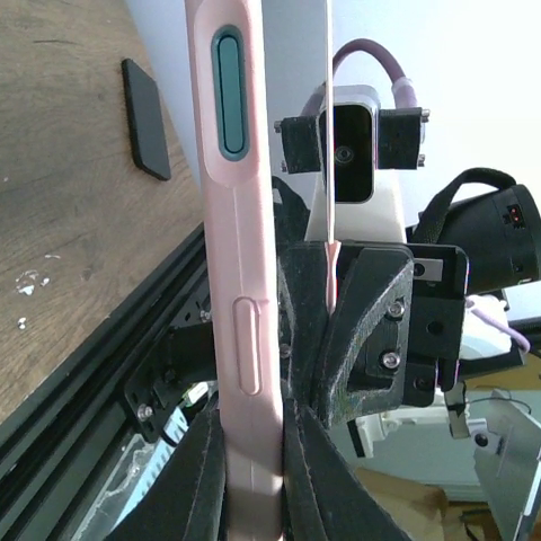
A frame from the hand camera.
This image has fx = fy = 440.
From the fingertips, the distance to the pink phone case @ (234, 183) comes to 2.1 in.
